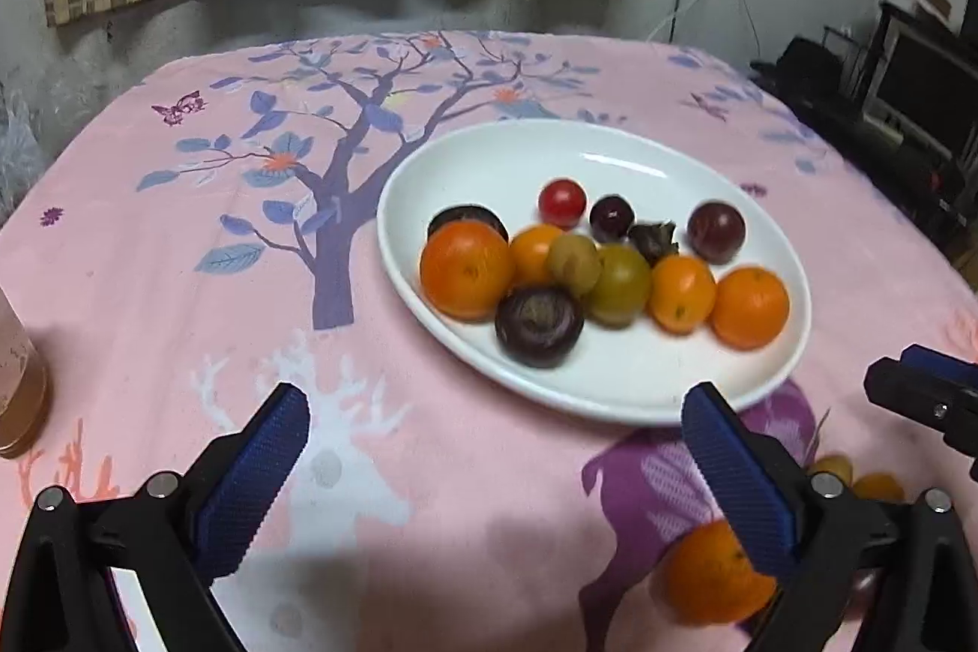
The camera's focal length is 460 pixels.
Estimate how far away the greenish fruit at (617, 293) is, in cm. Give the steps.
Actual span ≈ 4.1 cm
Opposite edges: (609, 326), (630, 246)
Apparent span = √((630 - 609)² + (326 - 246)²) = 83 px
Distance = focal length · actual span / apparent span = 460 · 4.1 / 83 = 22.7 cm
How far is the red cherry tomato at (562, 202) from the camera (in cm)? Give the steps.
Actual span ≈ 3.0 cm
Opposite edges: (538, 195), (584, 209)
Apparent span = √((584 - 538)² + (209 - 195)²) = 48 px
Distance = focal length · actual span / apparent span = 460 · 3.0 / 48 = 28.8 cm
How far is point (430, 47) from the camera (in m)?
0.538
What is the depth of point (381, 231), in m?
0.220
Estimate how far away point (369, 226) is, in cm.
27.5
